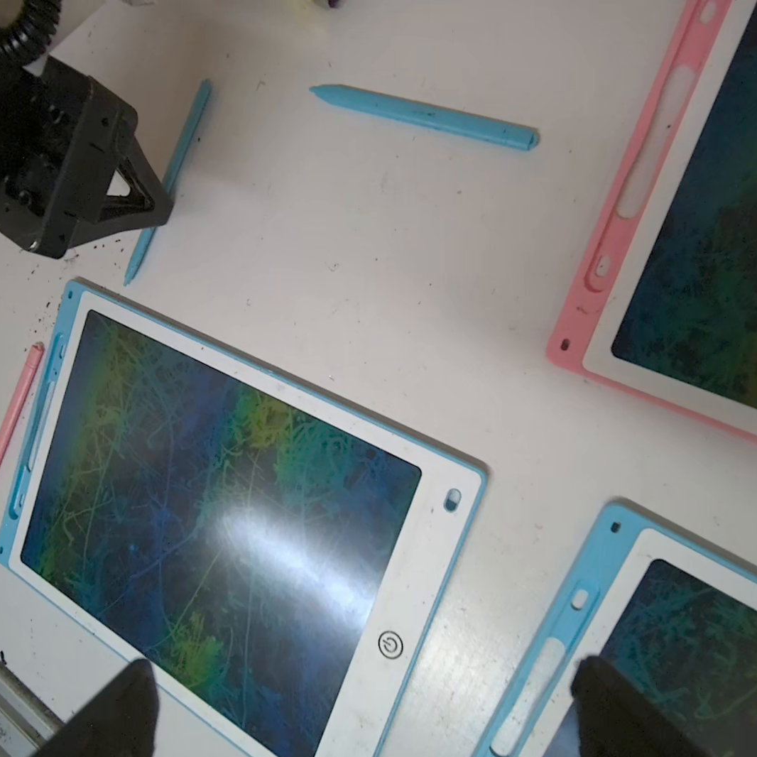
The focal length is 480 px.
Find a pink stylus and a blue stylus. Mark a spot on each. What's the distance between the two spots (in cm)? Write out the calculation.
Pink stylus: at (38, 350), depth ≈ 32.2 cm
Blue stylus: at (507, 134), depth ≈ 22.2 cm
Gap in the image plane ≈ 29.5 cm
Depth gap = 32.2 − 22.2 = 10.0 cm
Distance = √(gap in the image plane² + depth gap²) = √(29.5² + 10.0²) = 31.1 cm
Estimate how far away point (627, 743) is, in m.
0.08
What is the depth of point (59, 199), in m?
0.21
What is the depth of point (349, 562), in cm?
24.7
